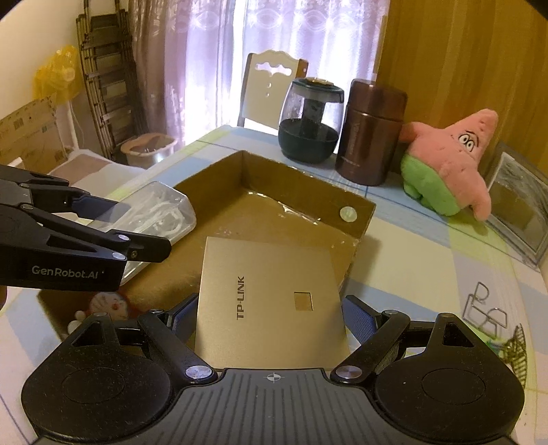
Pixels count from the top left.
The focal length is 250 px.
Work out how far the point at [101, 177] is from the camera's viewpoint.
0.872m
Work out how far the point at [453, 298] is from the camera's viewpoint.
0.278m
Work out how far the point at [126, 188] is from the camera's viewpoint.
0.386m
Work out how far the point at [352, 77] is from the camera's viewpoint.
1.098m
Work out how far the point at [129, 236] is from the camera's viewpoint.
0.134m
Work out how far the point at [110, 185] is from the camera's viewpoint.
0.838m
